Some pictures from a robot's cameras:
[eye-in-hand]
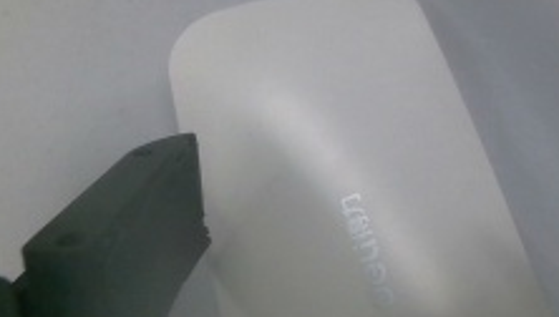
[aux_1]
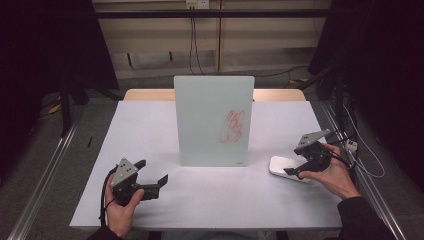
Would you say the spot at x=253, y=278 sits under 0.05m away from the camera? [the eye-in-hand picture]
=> No
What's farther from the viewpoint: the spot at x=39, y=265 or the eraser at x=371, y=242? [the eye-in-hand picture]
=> The eraser at x=371, y=242
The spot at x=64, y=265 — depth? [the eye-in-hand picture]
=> 0.068m
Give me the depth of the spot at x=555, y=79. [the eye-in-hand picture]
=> 0.137m
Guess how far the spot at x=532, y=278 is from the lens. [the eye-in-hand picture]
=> 0.103m
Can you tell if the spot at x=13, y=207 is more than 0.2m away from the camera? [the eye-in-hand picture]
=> No
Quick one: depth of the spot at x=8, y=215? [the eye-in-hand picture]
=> 0.144m
